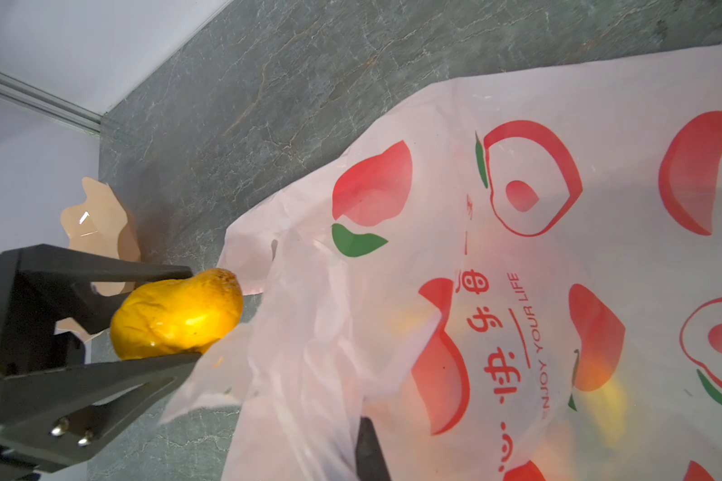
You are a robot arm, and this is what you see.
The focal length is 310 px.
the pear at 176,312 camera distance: 16 cm
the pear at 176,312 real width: 4 cm
